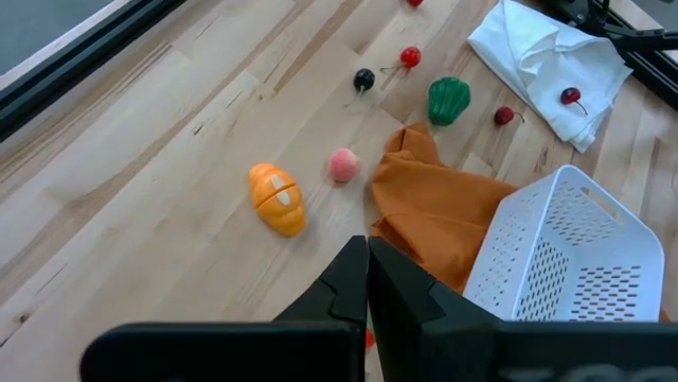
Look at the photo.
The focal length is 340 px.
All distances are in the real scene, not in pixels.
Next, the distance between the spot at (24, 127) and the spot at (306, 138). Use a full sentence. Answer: The estimated distance from the spot at (306, 138) to the spot at (24, 127) is 24.2 cm.
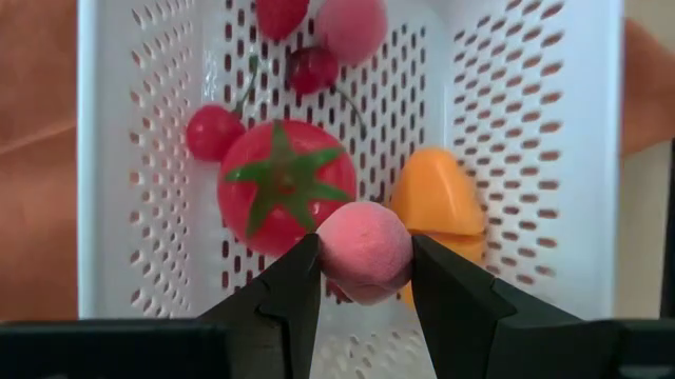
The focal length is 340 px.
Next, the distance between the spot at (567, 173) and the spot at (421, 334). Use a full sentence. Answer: The estimated distance from the spot at (421, 334) to the spot at (567, 173) is 9.8 cm.
